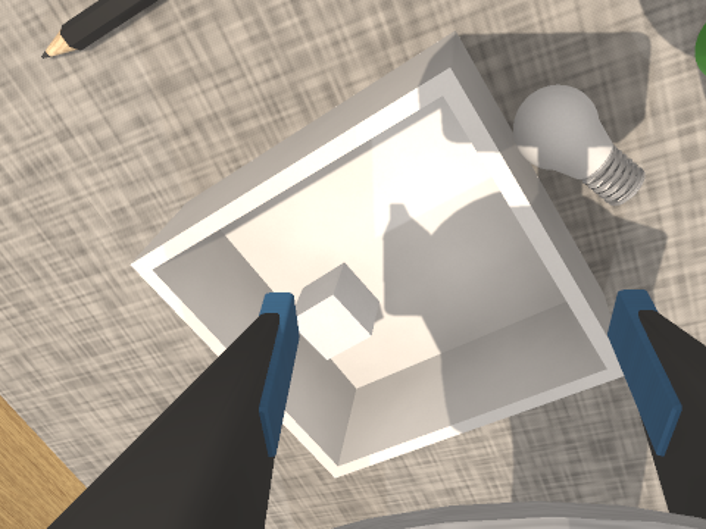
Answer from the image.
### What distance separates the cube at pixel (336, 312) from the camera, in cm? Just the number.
24.7

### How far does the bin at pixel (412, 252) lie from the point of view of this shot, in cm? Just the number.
25.4

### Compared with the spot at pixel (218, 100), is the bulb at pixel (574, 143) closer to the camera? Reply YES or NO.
YES

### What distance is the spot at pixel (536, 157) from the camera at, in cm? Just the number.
20.1

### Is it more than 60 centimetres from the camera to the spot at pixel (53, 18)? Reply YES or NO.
NO

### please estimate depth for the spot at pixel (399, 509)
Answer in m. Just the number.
0.351

